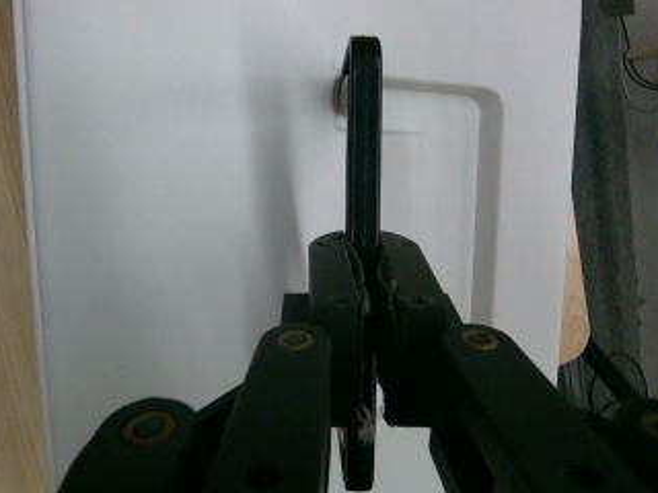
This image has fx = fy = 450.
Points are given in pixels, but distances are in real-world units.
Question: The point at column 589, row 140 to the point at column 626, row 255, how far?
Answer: about 1.2 ft

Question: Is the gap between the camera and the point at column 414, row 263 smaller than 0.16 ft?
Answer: no

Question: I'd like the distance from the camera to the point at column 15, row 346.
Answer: about 0.8 ft

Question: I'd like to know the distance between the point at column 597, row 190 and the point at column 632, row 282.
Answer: about 1.0 ft

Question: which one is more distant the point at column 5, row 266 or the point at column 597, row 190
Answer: the point at column 597, row 190

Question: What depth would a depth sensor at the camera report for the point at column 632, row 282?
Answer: about 4.4 ft

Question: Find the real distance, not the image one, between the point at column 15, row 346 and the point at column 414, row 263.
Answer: about 0.9 ft

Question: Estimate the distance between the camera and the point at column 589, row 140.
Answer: about 4.0 ft

